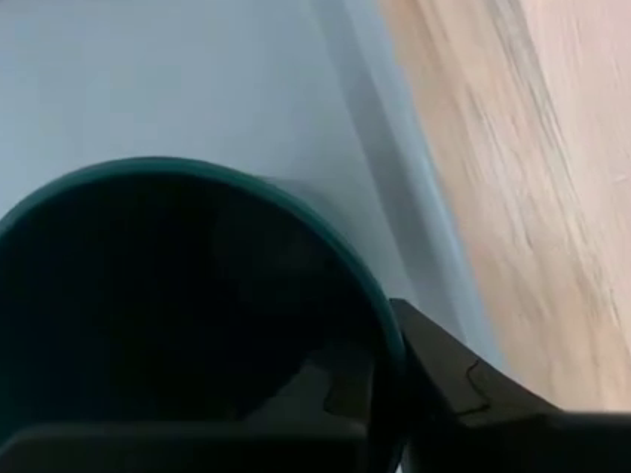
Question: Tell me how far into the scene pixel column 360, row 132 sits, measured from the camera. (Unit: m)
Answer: 0.189 m or so.

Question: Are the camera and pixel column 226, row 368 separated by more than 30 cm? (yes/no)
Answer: No

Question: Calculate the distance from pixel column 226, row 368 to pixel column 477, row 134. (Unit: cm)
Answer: Straight line: 12.1 cm.

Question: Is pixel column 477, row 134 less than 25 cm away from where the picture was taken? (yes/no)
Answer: Yes

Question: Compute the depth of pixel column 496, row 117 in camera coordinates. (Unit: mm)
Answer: That's 176 mm.

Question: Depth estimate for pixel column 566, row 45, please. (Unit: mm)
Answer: Close to 170 mm.

